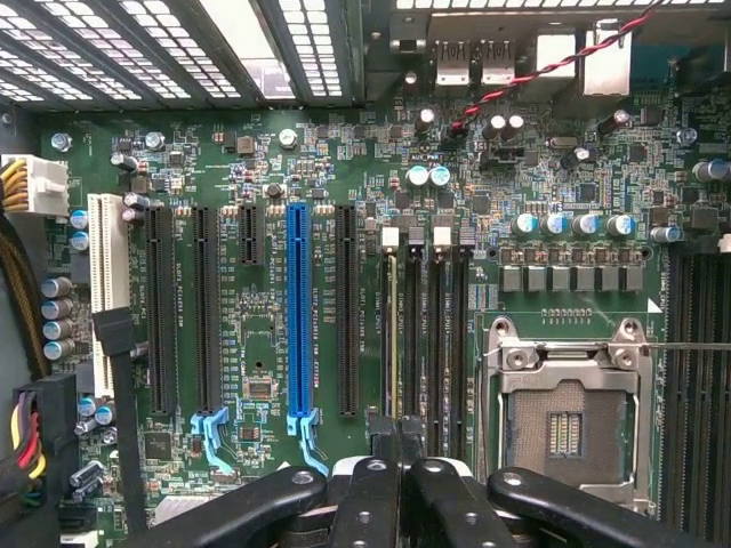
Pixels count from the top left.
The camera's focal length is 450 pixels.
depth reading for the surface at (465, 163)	19.3 centimeters
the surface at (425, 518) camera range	9.4 centimeters
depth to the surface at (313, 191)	19.4 centimeters
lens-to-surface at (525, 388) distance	19.1 centimeters
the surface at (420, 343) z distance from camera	19.6 centimeters
